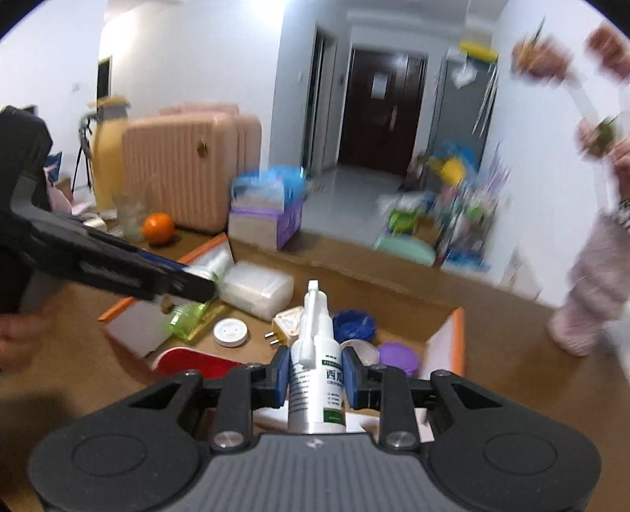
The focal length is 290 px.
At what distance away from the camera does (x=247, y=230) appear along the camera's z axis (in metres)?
0.51

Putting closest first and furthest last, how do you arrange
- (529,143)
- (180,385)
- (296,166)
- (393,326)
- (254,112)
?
(180,385) < (393,326) < (529,143) < (254,112) < (296,166)

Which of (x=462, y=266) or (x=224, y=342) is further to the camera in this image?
(x=462, y=266)

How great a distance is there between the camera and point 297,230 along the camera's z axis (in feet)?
1.99

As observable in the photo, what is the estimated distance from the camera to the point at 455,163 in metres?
2.17

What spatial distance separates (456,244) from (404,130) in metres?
2.98

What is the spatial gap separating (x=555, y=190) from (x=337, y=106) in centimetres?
391.8

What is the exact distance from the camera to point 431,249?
2.07 meters

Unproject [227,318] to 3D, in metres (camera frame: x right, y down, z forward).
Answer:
(-0.116, 0.044, 0.367)

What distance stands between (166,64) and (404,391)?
152.40 inches

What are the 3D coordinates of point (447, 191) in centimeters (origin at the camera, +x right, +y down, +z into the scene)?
(114.2, -81.3, 228.0)

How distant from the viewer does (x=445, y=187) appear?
237.2 centimetres

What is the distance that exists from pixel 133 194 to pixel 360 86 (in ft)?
14.89

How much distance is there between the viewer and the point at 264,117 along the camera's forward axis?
2.43m

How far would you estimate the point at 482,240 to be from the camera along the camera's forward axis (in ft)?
5.87

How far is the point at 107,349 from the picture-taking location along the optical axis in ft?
0.96

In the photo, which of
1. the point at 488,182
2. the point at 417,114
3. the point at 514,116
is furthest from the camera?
the point at 417,114

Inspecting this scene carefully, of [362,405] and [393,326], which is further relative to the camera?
[393,326]

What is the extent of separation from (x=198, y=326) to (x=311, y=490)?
0.34 m

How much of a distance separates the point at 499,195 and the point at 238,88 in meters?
2.49

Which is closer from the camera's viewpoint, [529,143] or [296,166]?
[529,143]

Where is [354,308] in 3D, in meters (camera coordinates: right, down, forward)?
(0.048, 0.031, 0.371)

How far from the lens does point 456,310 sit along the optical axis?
0.32 meters
